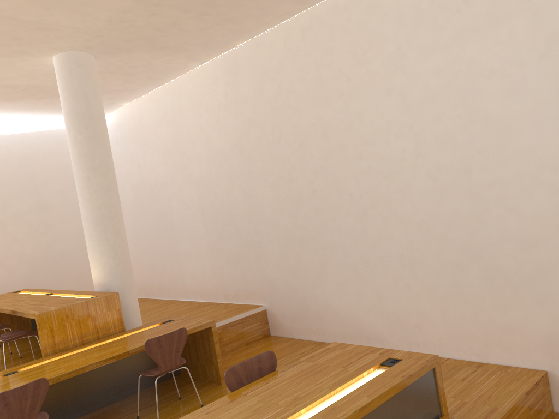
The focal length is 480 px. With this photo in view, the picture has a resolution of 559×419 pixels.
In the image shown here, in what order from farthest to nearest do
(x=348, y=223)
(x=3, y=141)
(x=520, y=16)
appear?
1. (x=3, y=141)
2. (x=348, y=223)
3. (x=520, y=16)

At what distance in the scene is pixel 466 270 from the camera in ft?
13.0

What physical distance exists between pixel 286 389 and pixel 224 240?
3957mm

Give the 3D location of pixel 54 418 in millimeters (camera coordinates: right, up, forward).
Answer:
(-1938, -1802, 4177)

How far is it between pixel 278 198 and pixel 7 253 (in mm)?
4603

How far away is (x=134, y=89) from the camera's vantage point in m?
6.98

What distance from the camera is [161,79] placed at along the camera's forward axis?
262 inches

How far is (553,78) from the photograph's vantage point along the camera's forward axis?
332 centimetres

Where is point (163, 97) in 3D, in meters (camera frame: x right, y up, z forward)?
(-1.67, 1.62, 6.98)

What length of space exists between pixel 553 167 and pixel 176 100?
4911mm

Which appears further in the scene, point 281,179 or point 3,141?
point 3,141

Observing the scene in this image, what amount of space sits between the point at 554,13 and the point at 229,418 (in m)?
3.26

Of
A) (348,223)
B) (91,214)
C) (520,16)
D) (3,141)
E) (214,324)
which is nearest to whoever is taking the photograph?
(520,16)

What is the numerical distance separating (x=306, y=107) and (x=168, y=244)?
139 inches

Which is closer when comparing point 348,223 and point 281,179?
point 348,223

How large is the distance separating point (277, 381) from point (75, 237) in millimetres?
6391

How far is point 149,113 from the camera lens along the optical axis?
7.33 meters

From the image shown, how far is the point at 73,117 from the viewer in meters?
5.13

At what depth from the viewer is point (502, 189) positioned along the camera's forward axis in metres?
3.67

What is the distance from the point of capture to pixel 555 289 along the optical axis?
349 cm

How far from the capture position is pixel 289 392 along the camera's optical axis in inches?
97.9

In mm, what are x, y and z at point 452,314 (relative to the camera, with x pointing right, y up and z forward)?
(1468, -893, 4113)

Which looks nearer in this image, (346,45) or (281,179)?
(346,45)
